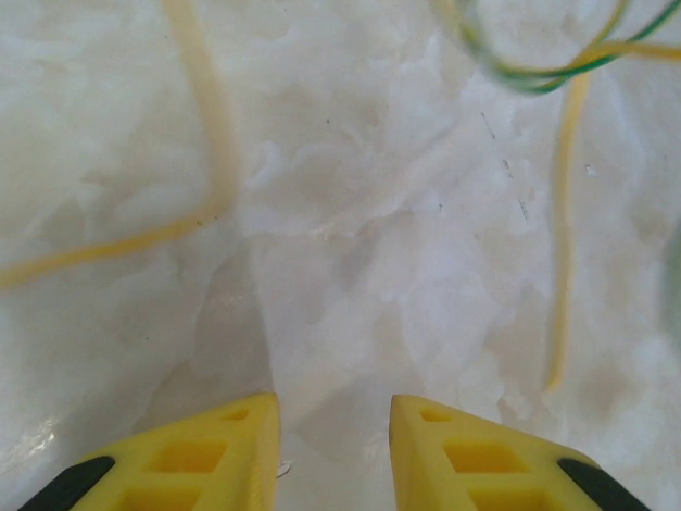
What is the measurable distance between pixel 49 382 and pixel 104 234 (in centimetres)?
3.0

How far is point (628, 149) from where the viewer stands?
0.556 ft

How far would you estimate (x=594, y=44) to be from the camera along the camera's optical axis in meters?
0.172

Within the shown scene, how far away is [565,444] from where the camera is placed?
130 mm

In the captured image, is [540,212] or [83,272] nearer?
[83,272]

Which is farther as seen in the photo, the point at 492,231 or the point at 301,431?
the point at 492,231

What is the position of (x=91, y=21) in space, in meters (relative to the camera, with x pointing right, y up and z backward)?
(-0.055, 0.052, -0.093)

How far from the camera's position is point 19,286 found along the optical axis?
7.9 centimetres

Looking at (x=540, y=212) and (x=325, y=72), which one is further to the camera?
(x=540, y=212)

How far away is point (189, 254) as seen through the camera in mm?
94

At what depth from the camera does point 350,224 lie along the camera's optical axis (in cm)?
11.2

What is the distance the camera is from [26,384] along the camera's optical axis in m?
0.077

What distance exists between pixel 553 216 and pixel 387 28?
81 mm

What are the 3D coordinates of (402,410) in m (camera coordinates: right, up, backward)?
(0.012, -0.030, -0.082)

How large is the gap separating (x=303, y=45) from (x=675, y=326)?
16.8 cm

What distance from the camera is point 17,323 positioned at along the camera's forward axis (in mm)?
78

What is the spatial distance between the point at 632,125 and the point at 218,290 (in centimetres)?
17.6
